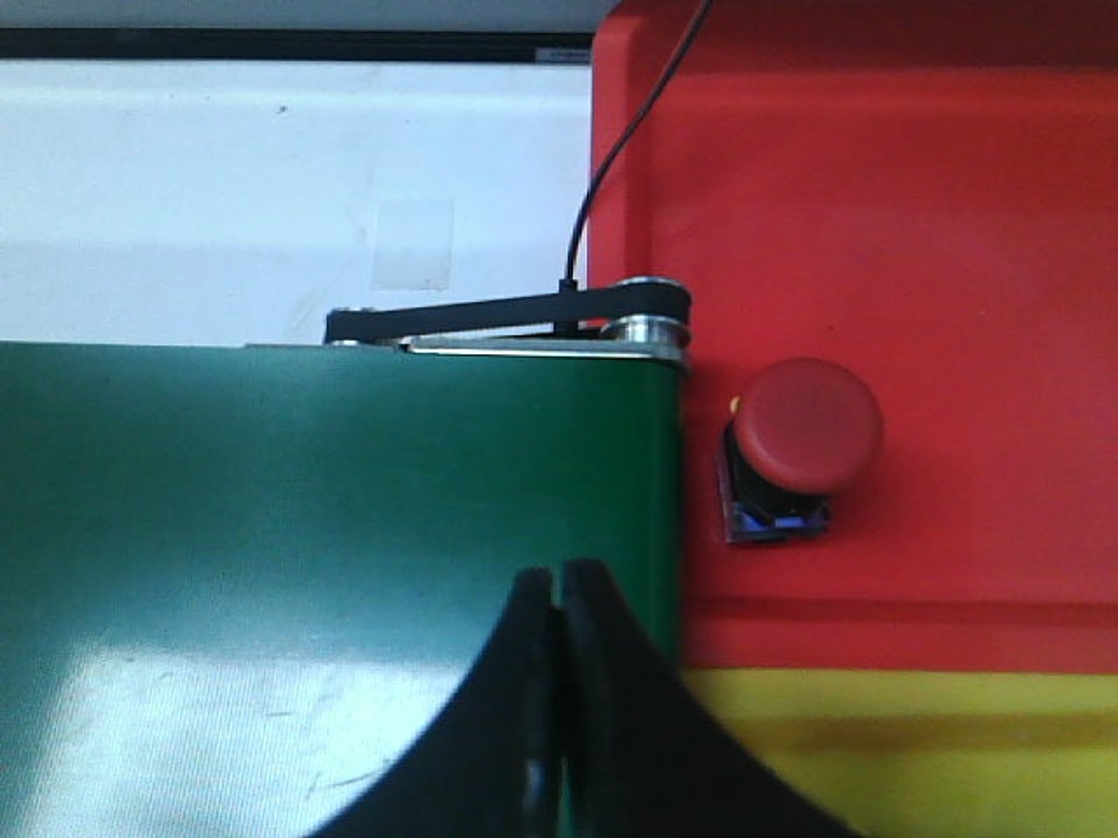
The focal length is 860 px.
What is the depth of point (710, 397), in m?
0.310
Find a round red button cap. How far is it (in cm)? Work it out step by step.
Location: (809, 426)
Opposite edges: (757, 374), (857, 474)
Size in pixels = sqrt((857 - 757)**2 + (474 - 374)**2) = 141 px
Physical size ~ 3.7 cm
Distance = focal length * physical size / size in pixels = 860 * 3.7 / 141 = 22.6 cm
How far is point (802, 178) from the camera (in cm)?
34.0
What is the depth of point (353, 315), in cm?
27.8
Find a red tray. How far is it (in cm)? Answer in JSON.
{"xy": [876, 184], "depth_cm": 33.7}
